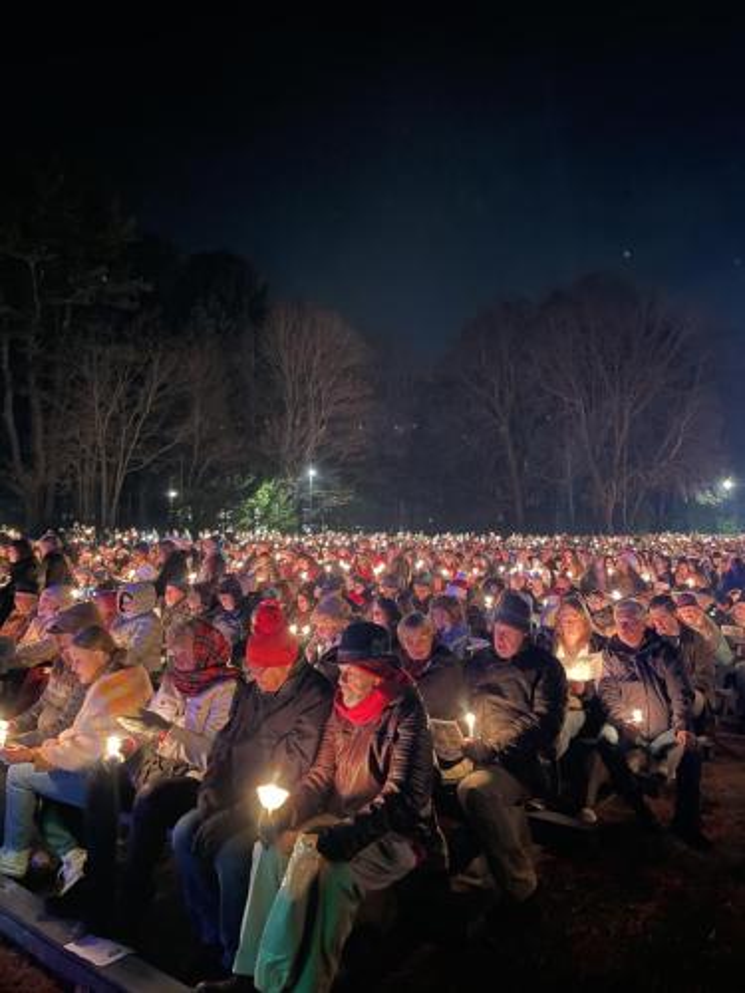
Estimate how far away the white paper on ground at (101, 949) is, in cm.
369.1
